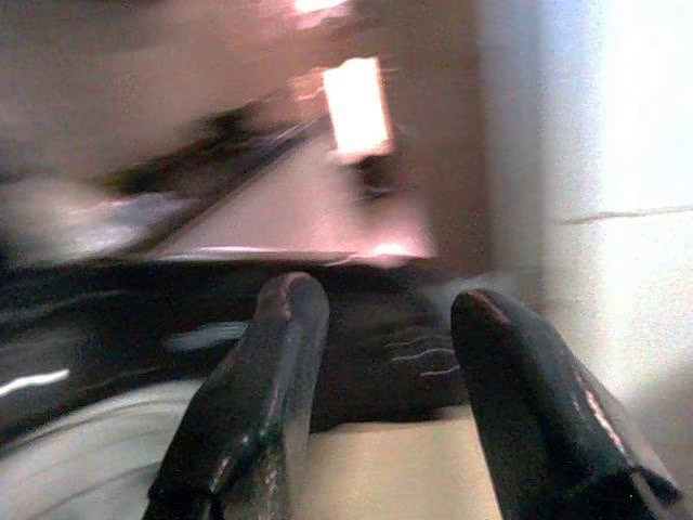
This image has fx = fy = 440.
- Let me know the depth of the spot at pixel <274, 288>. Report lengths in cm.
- 9.0 cm
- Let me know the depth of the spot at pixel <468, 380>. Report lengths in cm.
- 9.5 cm
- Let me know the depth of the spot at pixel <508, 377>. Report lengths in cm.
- 7.1 cm
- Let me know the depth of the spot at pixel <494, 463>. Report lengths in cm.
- 7.7 cm
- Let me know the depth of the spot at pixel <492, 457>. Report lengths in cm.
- 7.8 cm
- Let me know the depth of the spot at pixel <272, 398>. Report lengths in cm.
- 6.2 cm
